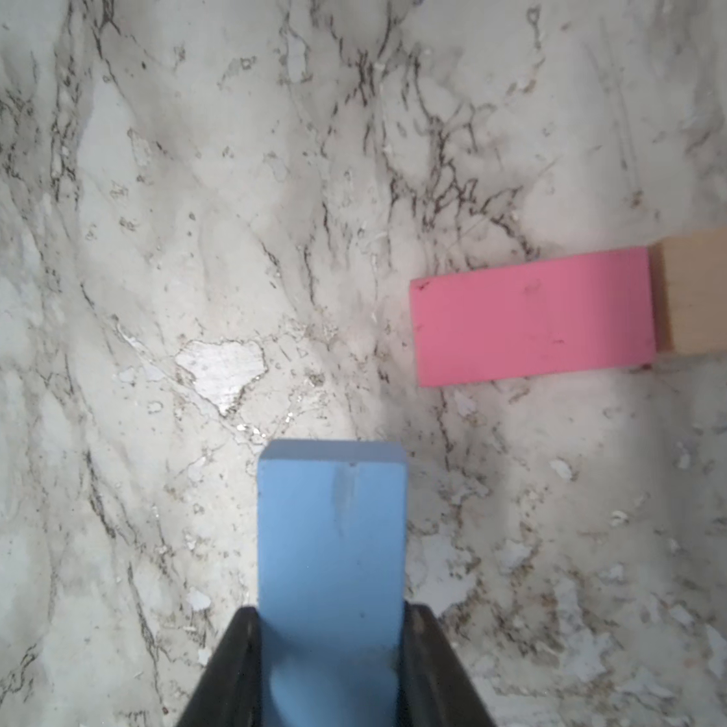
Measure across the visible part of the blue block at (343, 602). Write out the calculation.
Actual size ≈ 2.8 cm
Edges: (259, 601), (403, 604)
Apparent size = √((403 - 259)² + (604 - 601)²) = 144 px
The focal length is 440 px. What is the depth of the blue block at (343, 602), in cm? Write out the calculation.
Distance from the camera = focal length × actual size / apparent size = 440 × 2.8 / 144 = 8.6 cm
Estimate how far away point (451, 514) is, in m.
0.14
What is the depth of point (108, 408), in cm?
15.5
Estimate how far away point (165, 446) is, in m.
0.15
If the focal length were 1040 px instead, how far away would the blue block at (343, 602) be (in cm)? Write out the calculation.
Distance from the camera = focal length × actual size / apparent size = 1040 × 2.8 / 144 = 20.2 cm
